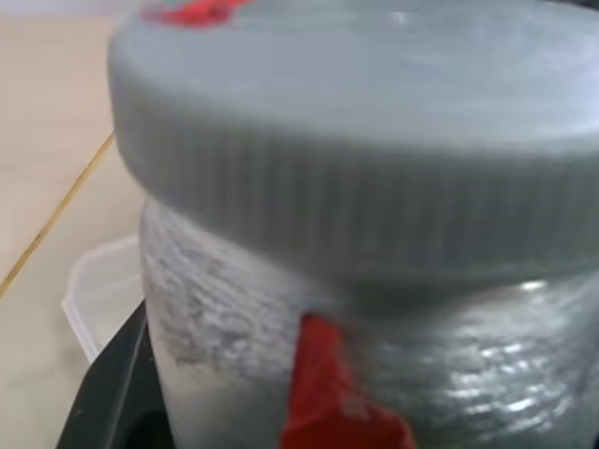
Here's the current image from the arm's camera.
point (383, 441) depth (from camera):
5.7 centimetres
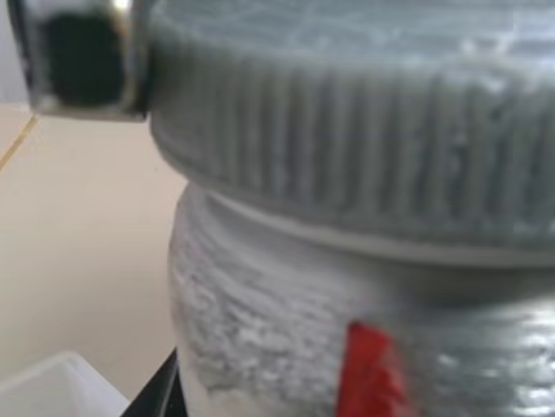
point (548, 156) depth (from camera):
4.6 centimetres
